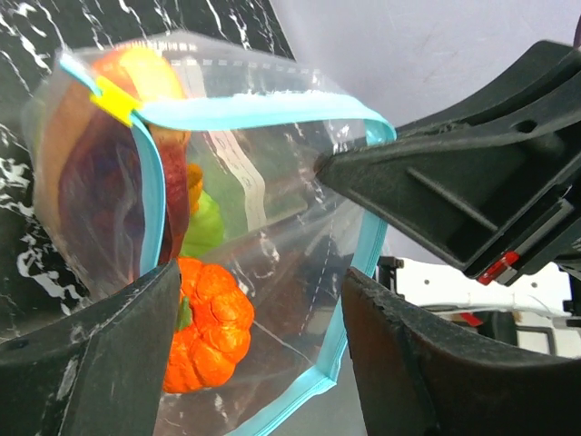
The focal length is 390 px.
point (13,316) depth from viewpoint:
300mm.
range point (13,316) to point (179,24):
381mm.
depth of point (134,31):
429mm.
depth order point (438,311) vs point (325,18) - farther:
Point (325,18).
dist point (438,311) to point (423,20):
423mm.
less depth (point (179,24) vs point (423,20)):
Point (179,24).
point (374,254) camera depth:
200mm.
